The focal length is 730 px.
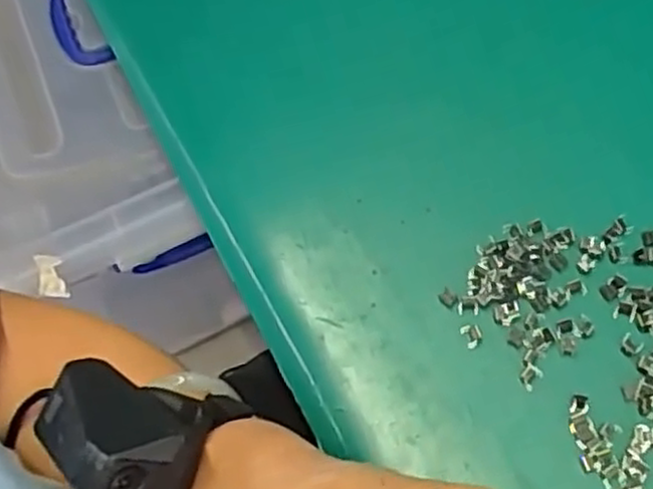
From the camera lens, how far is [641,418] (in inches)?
10.76

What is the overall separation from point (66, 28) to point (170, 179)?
0.290m

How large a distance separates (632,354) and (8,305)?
272 mm

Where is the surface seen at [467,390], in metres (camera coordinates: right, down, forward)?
(0.058, 0.059, 0.295)

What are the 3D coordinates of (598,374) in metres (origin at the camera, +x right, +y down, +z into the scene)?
(0.111, 0.053, 0.285)

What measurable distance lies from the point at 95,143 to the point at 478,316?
665 mm

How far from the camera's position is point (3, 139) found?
0.854 m

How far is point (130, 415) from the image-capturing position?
10.31 inches

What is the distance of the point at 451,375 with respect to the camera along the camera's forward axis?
0.982 feet

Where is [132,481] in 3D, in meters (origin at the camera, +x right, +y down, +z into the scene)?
(-0.056, 0.070, 0.238)

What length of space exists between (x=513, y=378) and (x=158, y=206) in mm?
546

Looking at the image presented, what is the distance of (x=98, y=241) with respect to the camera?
0.771m

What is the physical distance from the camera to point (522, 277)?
1.004 feet

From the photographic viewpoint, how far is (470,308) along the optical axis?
1.006 ft

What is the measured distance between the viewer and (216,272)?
841 mm

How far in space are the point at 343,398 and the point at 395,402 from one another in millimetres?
21

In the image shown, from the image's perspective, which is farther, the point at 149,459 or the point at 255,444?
the point at 255,444

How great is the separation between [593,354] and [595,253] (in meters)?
0.045

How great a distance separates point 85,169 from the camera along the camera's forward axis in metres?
0.824
